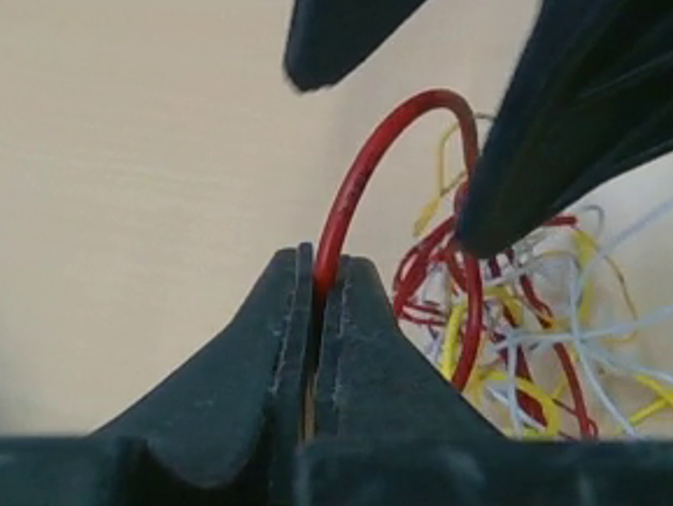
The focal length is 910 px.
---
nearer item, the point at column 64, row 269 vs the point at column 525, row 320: The point at column 525, row 320
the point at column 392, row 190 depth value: 390 millimetres
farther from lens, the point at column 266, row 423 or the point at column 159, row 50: The point at column 159, row 50
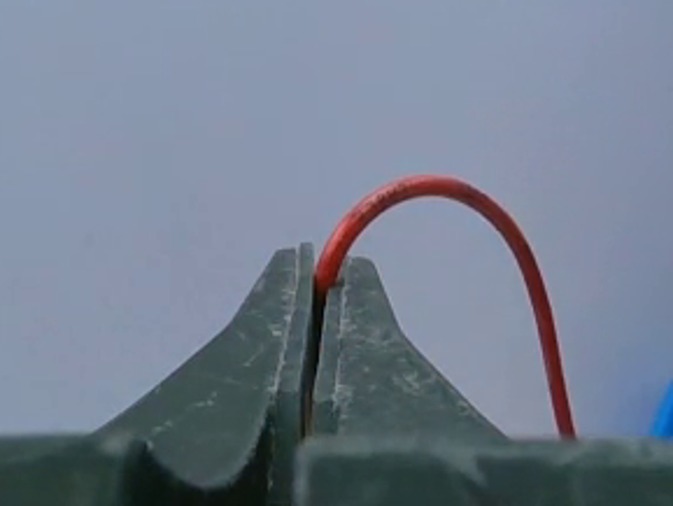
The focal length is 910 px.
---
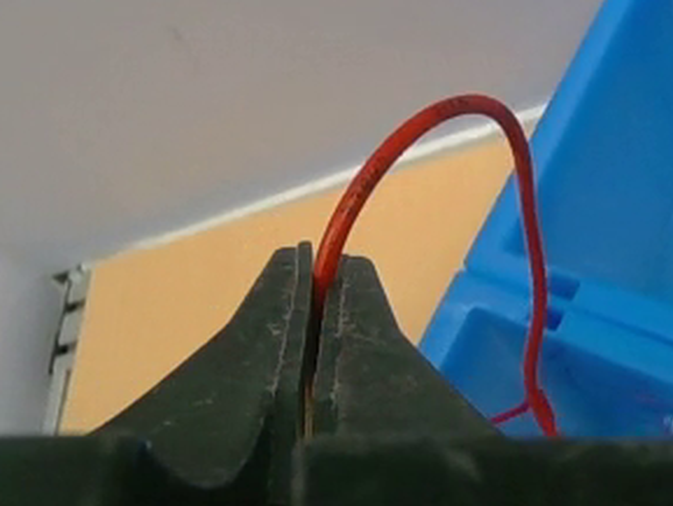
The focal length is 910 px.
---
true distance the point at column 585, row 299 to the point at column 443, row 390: 197 millimetres
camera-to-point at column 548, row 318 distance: 282 millimetres
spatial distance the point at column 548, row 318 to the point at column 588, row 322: 14 millimetres
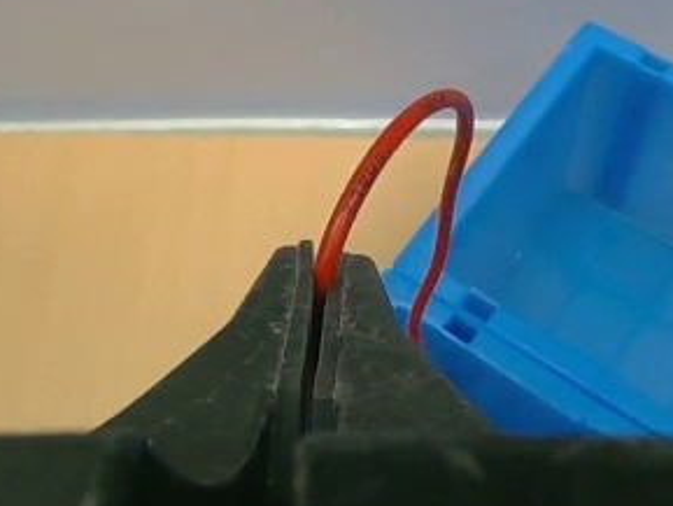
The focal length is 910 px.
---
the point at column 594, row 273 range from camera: 451 millimetres
